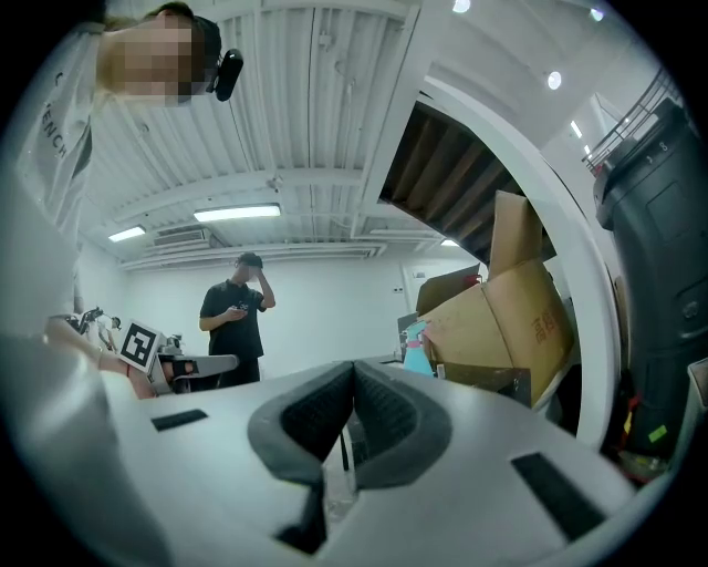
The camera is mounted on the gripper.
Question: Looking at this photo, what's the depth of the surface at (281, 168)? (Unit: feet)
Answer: 5.5

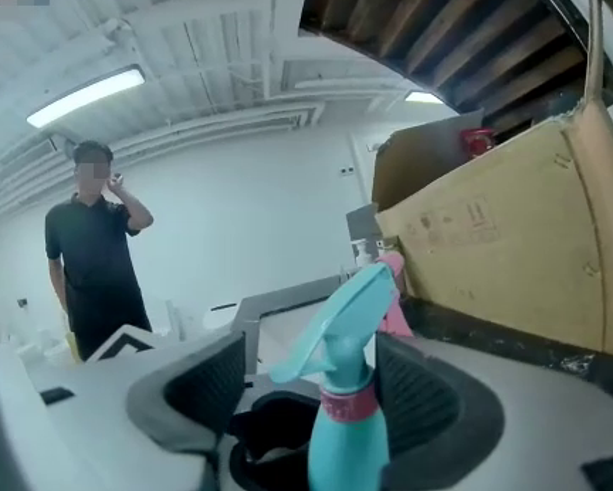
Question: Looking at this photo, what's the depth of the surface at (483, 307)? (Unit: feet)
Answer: 1.0

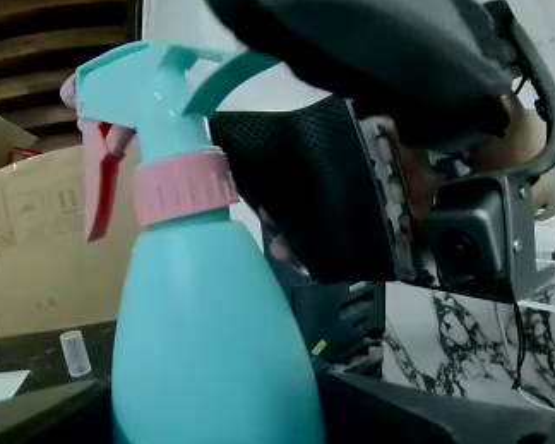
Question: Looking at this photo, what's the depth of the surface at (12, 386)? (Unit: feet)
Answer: 0.5

